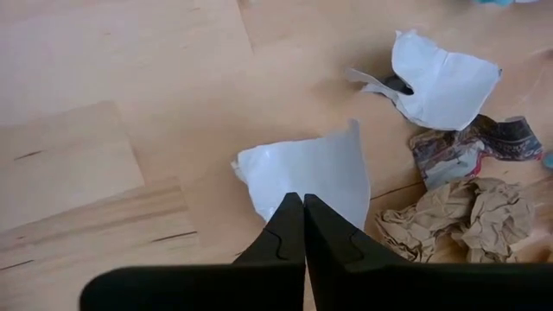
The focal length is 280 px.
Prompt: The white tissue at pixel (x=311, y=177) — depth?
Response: 160 mm

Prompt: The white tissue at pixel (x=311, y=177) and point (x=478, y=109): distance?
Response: 99 mm

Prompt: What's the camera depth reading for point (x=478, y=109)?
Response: 153 mm

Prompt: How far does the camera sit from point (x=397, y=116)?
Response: 173 mm

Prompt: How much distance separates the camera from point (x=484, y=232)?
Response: 159 mm

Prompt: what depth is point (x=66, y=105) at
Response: 135 mm

